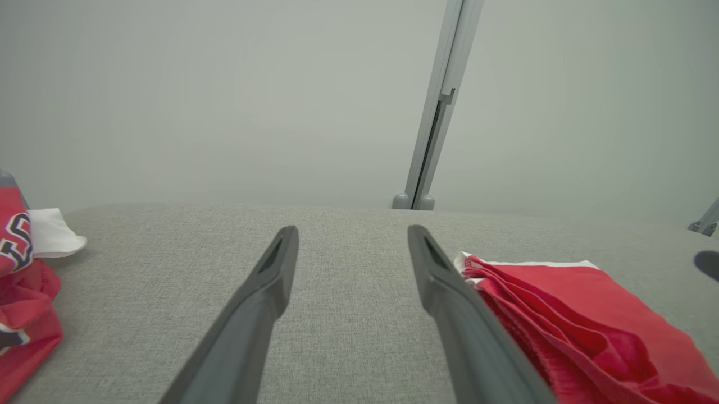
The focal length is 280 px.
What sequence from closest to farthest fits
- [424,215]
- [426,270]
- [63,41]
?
[426,270]
[424,215]
[63,41]

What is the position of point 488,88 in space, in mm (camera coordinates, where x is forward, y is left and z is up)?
(609, -285, 284)

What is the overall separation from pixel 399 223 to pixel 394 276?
0.109 meters

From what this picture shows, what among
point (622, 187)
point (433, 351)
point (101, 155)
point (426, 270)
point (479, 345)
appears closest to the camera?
point (479, 345)

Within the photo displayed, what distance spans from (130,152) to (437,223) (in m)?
0.691

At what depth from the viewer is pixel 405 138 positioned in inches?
25.90

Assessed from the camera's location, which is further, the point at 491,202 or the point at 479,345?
the point at 491,202

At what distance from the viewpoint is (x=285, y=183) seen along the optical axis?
0.688 meters

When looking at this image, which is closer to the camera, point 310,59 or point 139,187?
point 310,59

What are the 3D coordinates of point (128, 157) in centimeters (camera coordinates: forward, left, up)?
(61.5, 53.4, 13.2)

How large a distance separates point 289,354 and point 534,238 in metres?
0.333

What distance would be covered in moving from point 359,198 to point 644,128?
0.765 m

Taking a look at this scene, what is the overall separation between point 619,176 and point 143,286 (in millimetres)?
1070

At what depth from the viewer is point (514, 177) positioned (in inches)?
28.87

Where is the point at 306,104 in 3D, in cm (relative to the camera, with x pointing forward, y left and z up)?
(59.5, 11.7, 24.1)

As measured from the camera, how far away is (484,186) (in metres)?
0.742

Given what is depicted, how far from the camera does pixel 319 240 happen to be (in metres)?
0.302

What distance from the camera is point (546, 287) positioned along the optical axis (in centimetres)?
20.0

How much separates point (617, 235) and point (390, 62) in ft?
1.657

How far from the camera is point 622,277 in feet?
0.967

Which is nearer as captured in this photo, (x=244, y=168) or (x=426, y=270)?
(x=426, y=270)

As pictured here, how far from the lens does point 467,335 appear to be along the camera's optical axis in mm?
64

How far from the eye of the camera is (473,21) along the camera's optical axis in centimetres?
54.0
